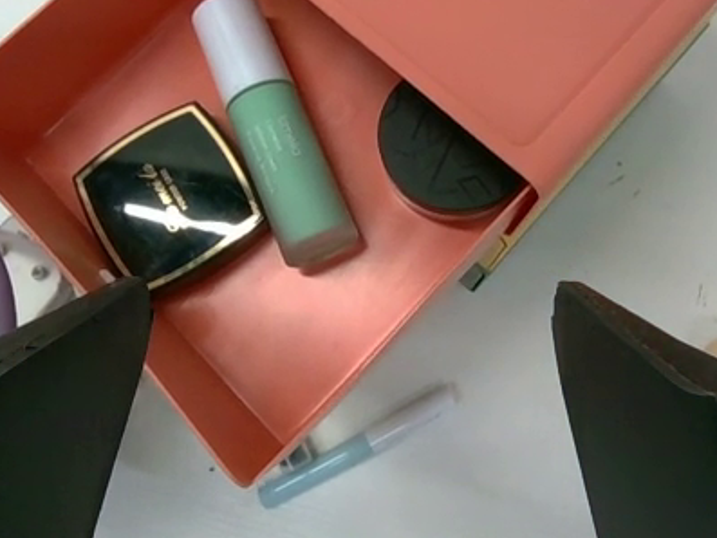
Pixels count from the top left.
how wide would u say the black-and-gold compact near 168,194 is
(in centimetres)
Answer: roughly 6.4 cm
